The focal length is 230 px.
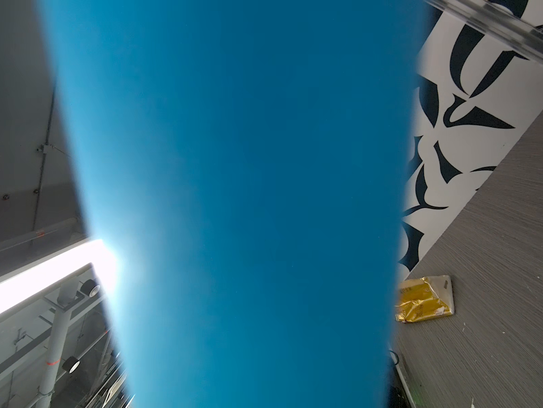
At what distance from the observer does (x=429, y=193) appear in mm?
677

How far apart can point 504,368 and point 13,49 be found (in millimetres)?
3116

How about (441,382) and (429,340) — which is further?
(429,340)

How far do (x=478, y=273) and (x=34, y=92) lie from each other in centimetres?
316.5

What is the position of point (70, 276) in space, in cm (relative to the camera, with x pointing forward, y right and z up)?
(62.1, -56.8, -19.2)

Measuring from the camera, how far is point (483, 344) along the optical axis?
41.8 cm

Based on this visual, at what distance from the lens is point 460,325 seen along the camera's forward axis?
47.0 centimetres

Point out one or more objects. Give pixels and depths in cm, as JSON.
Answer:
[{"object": "crumpled gold foil packet", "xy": [422, 300], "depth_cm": 56.8}]

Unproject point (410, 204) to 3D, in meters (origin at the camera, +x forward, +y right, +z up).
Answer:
(0.693, 0.413, -0.003)

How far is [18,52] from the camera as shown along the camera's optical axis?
5.829ft

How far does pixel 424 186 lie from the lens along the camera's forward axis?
674 mm

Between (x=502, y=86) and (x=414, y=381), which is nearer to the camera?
(x=414, y=381)

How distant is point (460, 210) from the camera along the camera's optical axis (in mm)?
674

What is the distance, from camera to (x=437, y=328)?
0.515 m

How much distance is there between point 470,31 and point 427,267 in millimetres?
549

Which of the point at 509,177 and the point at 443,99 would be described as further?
the point at 443,99

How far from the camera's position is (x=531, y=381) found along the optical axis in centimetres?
34.0

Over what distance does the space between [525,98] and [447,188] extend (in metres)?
0.248
